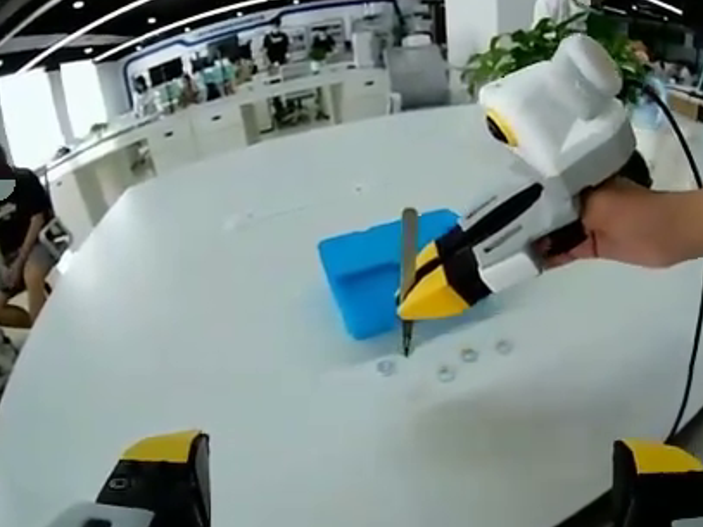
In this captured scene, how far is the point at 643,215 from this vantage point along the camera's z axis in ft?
0.53

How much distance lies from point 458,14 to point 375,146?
2802 mm

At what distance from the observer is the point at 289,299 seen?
1.419 ft

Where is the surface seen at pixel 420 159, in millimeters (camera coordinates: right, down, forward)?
(143, -221, 743)

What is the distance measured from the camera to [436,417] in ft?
0.89

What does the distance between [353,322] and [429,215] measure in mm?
175

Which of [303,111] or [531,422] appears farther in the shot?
[303,111]

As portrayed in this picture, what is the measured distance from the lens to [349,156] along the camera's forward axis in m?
0.83

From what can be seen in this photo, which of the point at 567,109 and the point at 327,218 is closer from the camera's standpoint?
the point at 567,109

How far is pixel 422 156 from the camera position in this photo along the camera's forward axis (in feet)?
2.51

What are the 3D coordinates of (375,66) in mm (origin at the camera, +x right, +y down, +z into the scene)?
(151, -1673, 2784)

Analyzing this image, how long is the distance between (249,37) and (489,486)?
5759 mm

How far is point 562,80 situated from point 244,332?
0.38 m

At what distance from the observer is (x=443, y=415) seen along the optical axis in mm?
271

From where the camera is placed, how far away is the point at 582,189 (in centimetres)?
17.0

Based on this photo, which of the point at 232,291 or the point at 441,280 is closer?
the point at 441,280

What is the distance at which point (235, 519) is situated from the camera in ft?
0.73
